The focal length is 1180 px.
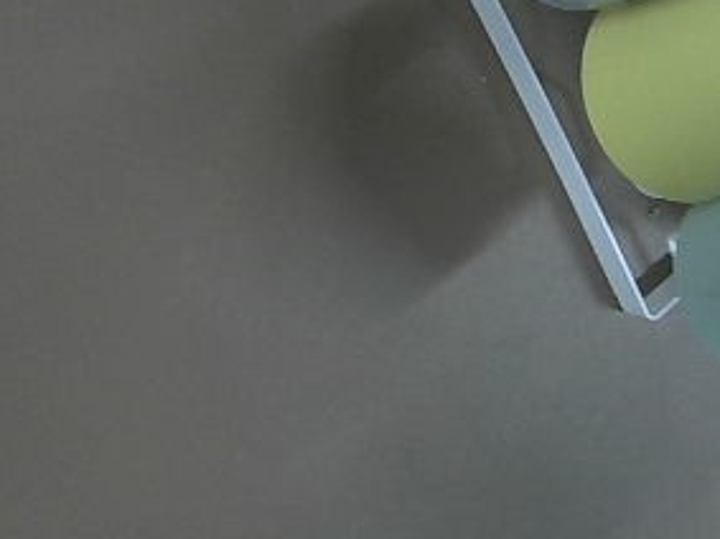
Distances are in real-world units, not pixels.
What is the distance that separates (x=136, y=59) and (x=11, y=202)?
58 mm

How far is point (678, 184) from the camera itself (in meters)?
0.360

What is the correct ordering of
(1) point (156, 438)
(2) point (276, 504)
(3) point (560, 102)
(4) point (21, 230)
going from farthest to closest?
(3) point (560, 102), (2) point (276, 504), (1) point (156, 438), (4) point (21, 230)

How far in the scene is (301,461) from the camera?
0.422 m

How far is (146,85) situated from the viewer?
371 millimetres

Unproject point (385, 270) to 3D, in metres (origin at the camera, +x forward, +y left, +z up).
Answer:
(0.425, -0.009, 0.000)

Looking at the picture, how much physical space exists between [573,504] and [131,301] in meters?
0.212

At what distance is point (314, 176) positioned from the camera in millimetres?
405

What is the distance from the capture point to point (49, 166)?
361mm

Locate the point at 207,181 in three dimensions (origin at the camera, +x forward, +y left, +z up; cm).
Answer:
(38.6, 5.0, 2.9)

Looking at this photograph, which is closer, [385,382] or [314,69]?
[314,69]

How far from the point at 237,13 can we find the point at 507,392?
0.182 m

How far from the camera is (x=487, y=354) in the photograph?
45.4cm

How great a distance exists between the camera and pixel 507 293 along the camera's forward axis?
17.88 inches

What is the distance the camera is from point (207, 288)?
1.288 feet

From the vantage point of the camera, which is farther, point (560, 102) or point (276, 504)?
point (560, 102)

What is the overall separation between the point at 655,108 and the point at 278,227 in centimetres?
13.3

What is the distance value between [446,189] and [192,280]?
10.2cm

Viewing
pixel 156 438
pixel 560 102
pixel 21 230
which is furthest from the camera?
pixel 560 102

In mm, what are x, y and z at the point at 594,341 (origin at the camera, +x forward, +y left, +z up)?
(480, -95, -29)

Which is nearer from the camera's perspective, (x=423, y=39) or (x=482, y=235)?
(x=423, y=39)

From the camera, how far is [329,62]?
1.314 ft

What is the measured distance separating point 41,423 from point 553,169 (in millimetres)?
210
